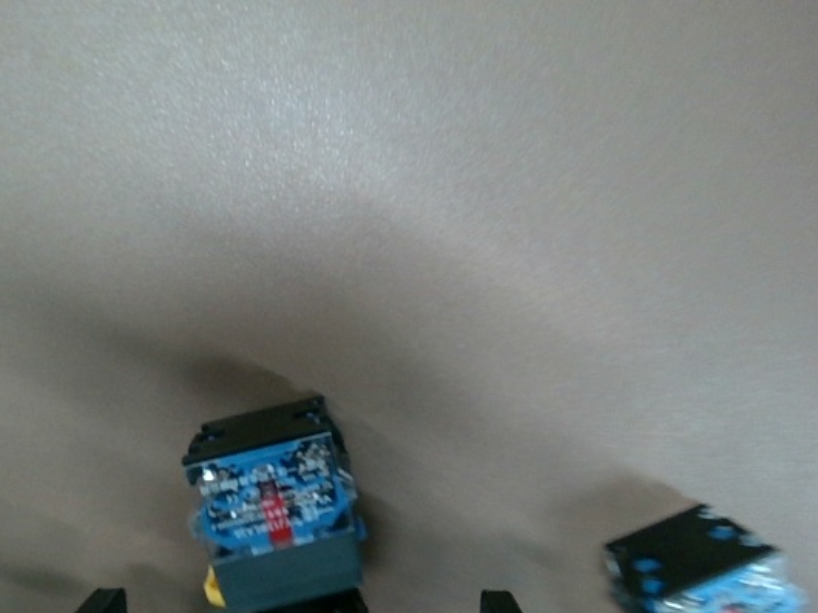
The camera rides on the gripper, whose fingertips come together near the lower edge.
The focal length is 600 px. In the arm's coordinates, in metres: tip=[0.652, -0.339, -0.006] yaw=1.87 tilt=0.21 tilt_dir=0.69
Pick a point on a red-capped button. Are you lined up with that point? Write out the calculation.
Red-capped button: pixel (280, 579)
Going straight down, the gripper lands at: (305, 603)
Error right in the picture ~ -0.006 m
Error up in the picture ~ 0.013 m
Picture right, in the arm's axes = (cos(yaw), sin(yaw)) = (cos(1.87), sin(1.87)) = (-0.295, 0.956)
Picture up, in the arm's axes = (-sin(yaw), cos(yaw)) = (-0.956, -0.295)
Move = error right * picture right + error up * picture up = -0.006 * (-0.295, 0.956) + 0.013 * (-0.956, -0.295) = (-0.011, -0.010) m
Goal = tip + move = (0.652, -0.339) + (-0.011, -0.010) = (0.641, -0.349) m
Distance to move = sqrt((-0.011)**2 + (-0.010)**2) = 0.015 m
Lined up (within 0.02 m)? 0.015 < 0.02, so yes
